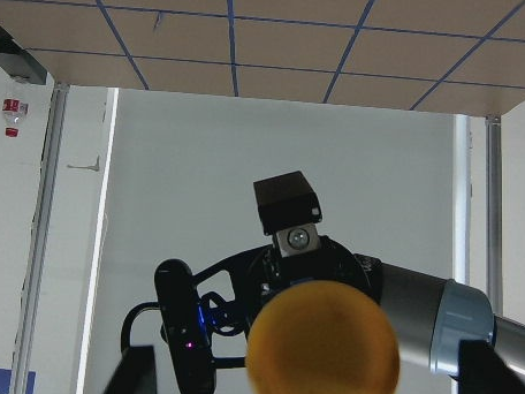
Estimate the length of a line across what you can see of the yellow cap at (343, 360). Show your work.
Real span ≈ 6.1 cm
Opposite edges: (245, 360), (398, 360)
Span in pixels = 398 − 245 = 153 px
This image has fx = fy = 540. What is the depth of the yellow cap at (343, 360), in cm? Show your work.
Distance = focal length × real span / span in pixels = 540 × 6.1 / 153 = 21.5 cm
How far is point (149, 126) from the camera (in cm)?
253.3
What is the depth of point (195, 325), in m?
0.359
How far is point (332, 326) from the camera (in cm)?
21.3
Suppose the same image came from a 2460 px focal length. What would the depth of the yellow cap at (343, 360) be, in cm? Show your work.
Distance = focal length × real span / span in pixels = 2460 × 6.1 / 153 = 98.1 cm
